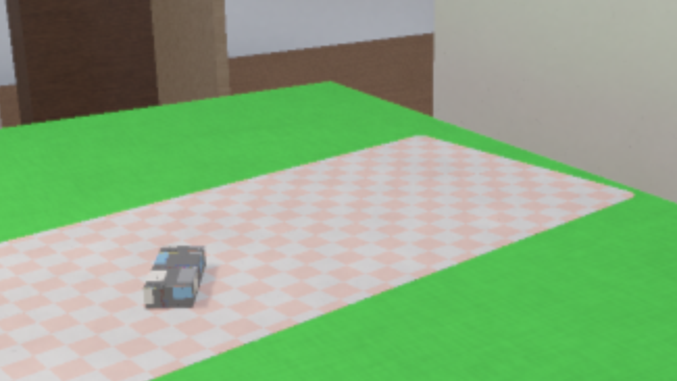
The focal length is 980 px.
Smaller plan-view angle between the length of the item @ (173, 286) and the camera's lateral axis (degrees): 89
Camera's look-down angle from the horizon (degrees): 19
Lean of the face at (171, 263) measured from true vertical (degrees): 90
